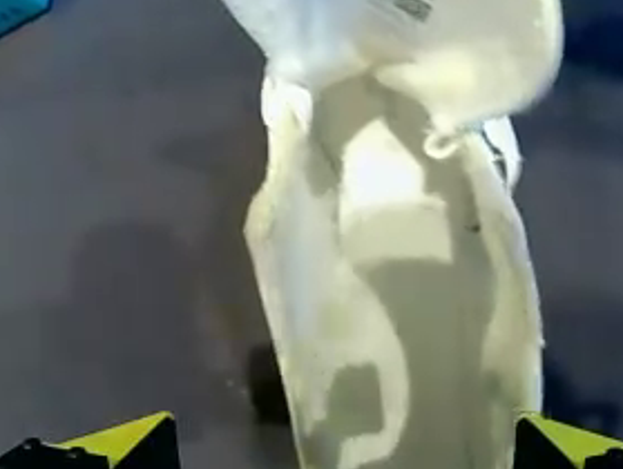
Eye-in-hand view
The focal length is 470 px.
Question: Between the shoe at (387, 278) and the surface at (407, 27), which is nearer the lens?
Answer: surface at (407, 27)

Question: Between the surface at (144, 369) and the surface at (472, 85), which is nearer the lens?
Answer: surface at (472, 85)

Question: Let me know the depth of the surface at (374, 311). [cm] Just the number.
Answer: 21.3

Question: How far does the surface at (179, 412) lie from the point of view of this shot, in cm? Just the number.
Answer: 22.4

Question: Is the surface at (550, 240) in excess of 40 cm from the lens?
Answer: no

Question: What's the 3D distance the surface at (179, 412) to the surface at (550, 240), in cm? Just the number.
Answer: 20.3

